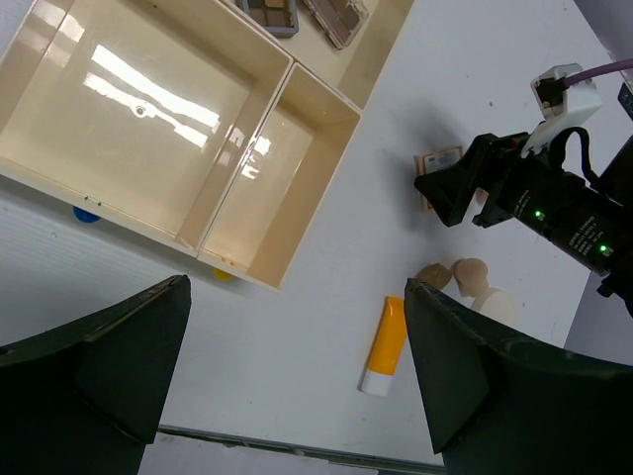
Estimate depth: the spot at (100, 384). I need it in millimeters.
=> around 88 millimeters
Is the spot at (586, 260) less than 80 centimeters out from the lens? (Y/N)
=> Y
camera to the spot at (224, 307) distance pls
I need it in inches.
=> around 14.6 inches
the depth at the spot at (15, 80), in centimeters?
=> around 25.4 centimeters
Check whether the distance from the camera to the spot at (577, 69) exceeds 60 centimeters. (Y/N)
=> N
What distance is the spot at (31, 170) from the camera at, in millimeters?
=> around 280 millimeters
